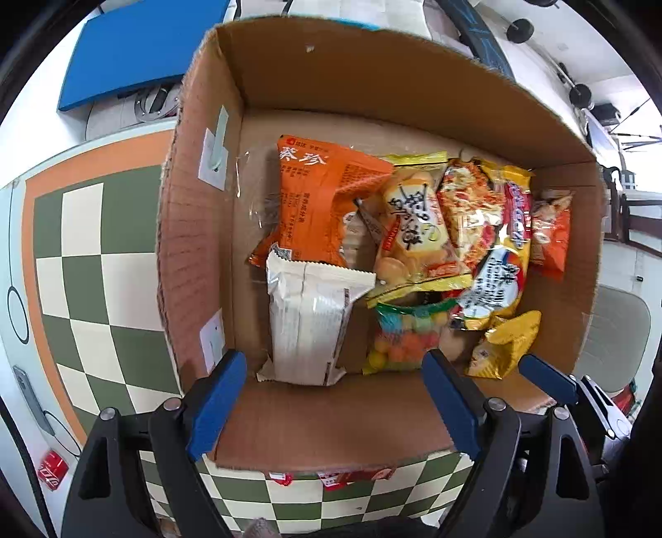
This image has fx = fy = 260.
**Question:** Estimate depth: the cardboard box at pixel (199, 248).
**Answer:** Approximately 0.124 m.

**Question:** Can you tell how far the white packet at pixel (308, 323) is from the camera?
**Answer:** Approximately 0.165 m.

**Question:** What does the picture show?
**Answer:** An open cardboard box holding several colourful snack packets sits on a green and white checkered surface, with black and blue gripper fingers at the edge of the view.

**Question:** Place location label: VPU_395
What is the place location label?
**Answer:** VPU_395

**Question:** How far back from the lens is the spot at (234, 449)?
**Answer:** Approximately 0.127 m.

**Question:** Tell me the distance between the white packet at pixel (308, 323) and the orange pack at pixel (319, 199).
**Answer:** Approximately 0.079 m.

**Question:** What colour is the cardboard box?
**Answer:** The cardboard box is brown.

